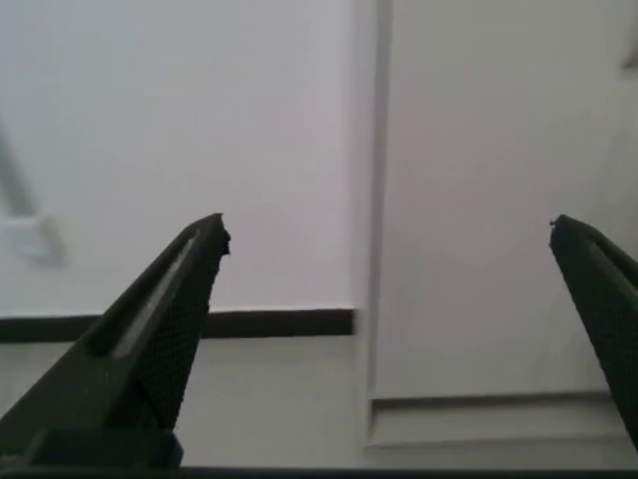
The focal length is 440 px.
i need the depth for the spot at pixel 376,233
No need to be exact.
45 cm.

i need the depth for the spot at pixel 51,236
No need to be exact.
74 cm.

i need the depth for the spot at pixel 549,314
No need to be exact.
51 cm.

